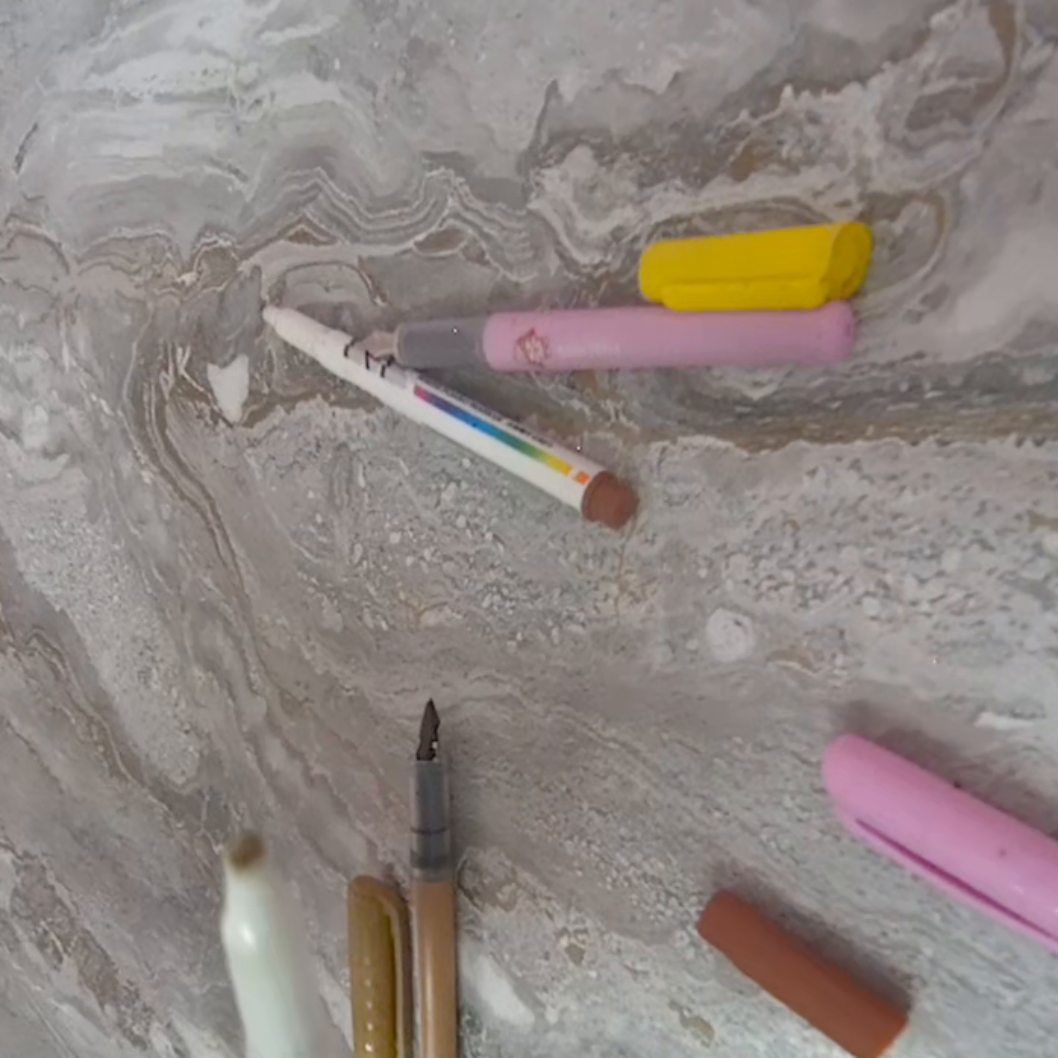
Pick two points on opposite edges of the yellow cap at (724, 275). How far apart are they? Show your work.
True span ~ 4.1 cm
Endpoints: (640, 284), (868, 261)
Apparent span = sqrt((868 - 640)**2 + (284 - 261)**2) = 229 px
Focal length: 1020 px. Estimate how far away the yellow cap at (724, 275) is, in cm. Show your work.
Distance = focal length * true span / apparent span = 1020 * 4.1 / 229 = 18.3 cm
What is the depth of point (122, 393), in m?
0.351
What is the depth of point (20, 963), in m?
0.476
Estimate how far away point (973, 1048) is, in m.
0.187
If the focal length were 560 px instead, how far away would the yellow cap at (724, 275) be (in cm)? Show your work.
Distance = focal length * true span / apparent span = 560 * 4.1 / 229 = 10.0 cm
